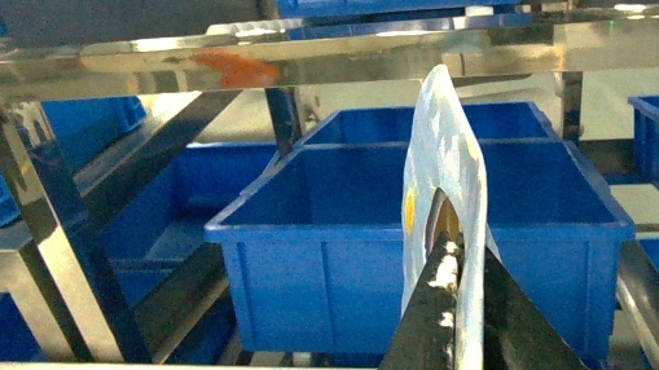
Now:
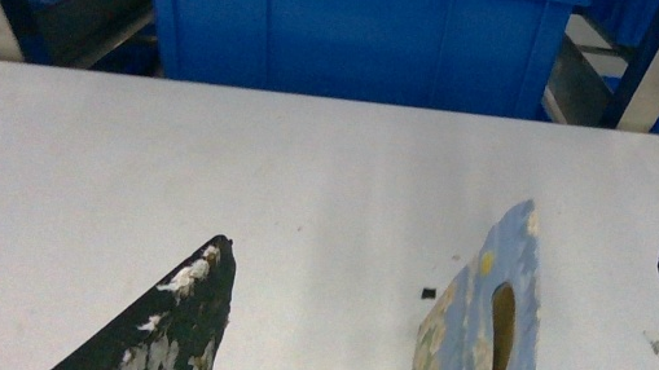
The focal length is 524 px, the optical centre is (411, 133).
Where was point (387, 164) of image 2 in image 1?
out of view
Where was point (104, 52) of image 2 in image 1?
[197, 317]
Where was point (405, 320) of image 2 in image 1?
out of view
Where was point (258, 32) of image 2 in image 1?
[321, 304]
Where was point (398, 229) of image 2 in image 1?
out of view
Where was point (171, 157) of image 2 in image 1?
out of view
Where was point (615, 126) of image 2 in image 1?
out of view
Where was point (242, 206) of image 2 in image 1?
out of view
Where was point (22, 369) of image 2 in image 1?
out of view
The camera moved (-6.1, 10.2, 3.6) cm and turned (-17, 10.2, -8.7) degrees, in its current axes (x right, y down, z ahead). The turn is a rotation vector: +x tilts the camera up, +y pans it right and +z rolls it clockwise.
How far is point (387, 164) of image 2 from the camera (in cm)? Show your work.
Same point in image 1: out of view, so can't triangulate
Depth by eye: about 47.2 cm
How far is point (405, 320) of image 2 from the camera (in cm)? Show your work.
Same point in image 1: out of view, so can't triangulate
Depth by eye: about 35.7 cm
